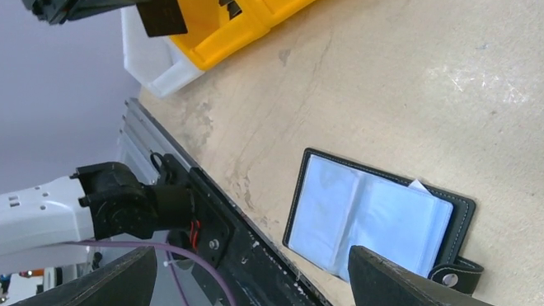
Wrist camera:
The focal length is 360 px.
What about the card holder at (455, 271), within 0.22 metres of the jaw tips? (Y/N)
Y
